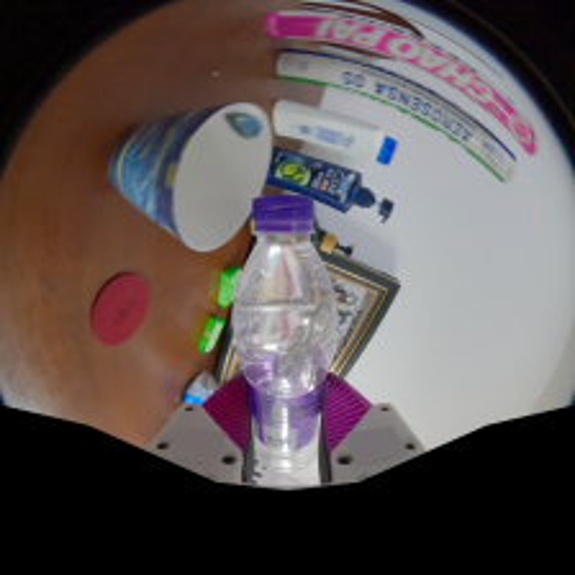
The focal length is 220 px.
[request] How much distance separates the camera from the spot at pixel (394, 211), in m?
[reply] Roughly 0.471 meters.
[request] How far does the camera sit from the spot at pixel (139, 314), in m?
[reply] Depth: 0.228 meters.
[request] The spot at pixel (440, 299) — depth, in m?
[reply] Depth: 0.498 meters.
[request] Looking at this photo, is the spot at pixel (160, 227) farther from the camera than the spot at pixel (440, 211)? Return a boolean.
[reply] false
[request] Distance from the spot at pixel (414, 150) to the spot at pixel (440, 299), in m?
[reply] Roughly 0.391 meters.
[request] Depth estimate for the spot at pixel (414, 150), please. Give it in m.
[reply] The spot at pixel (414, 150) sits about 0.406 meters away.
